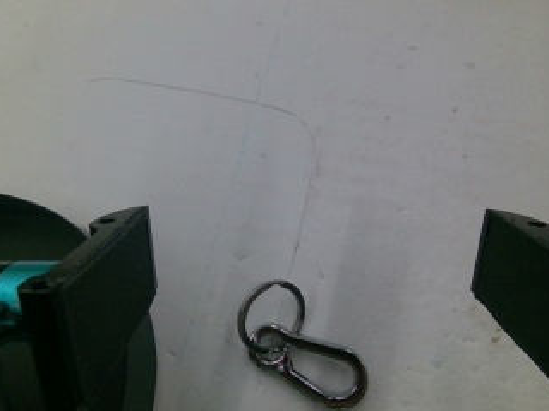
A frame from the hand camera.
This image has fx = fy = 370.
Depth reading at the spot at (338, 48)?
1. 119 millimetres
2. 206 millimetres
2
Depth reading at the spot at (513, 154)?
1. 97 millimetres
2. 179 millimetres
2
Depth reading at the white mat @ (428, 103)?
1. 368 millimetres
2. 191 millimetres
2
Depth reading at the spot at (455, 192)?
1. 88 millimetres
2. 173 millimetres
2
